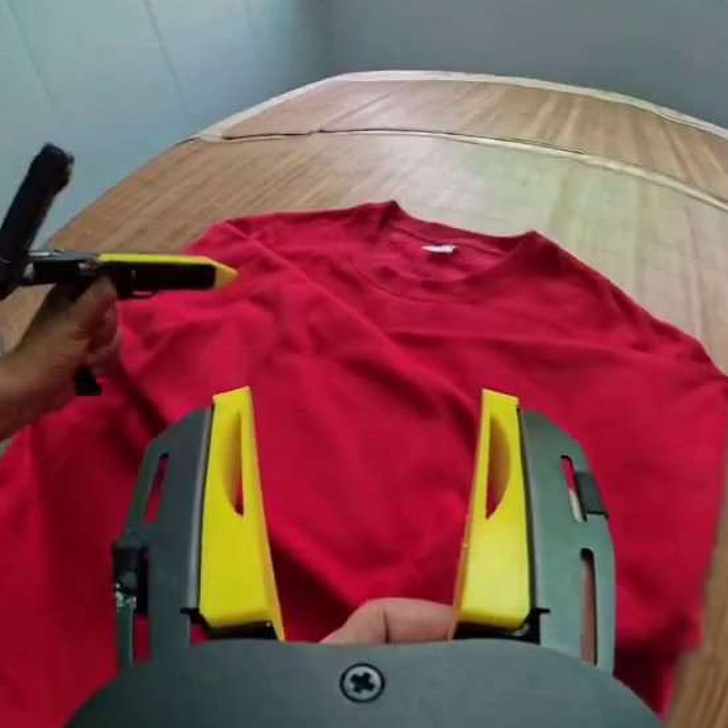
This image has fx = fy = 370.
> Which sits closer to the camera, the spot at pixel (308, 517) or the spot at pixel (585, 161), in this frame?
The spot at pixel (308, 517).
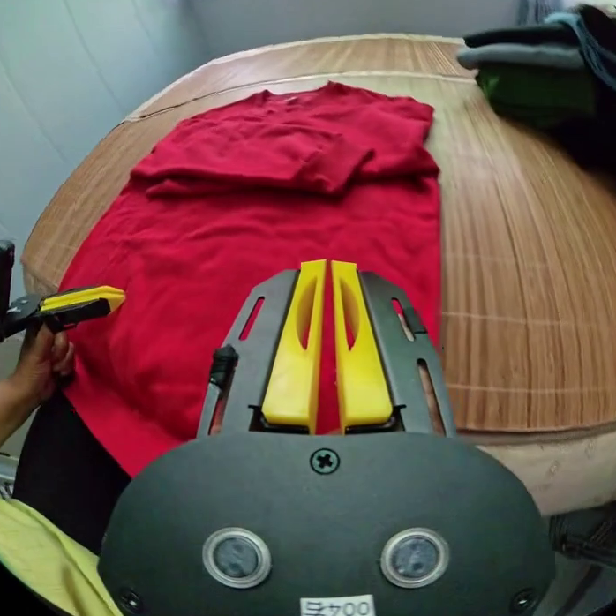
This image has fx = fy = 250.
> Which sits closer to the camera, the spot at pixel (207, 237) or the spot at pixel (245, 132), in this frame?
The spot at pixel (207, 237).
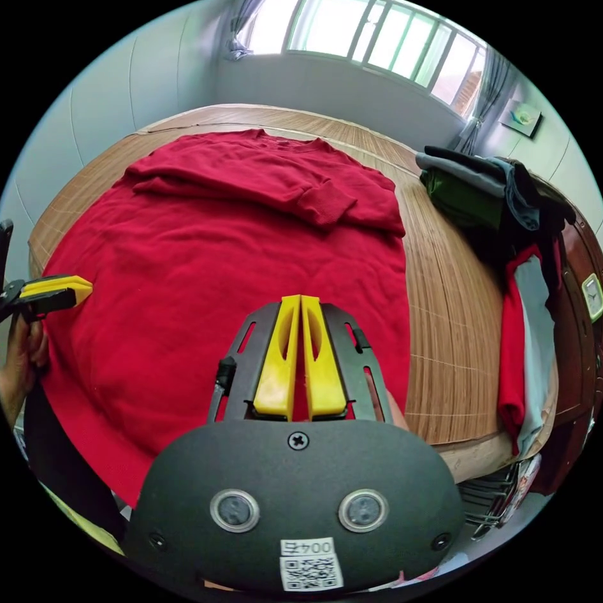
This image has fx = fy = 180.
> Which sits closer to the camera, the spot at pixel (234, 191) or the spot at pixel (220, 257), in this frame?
The spot at pixel (220, 257).
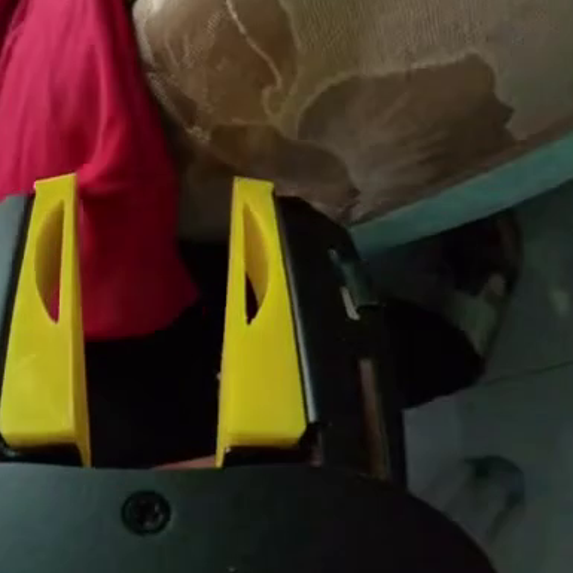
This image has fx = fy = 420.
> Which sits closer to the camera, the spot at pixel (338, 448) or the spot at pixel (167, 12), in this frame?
The spot at pixel (338, 448).
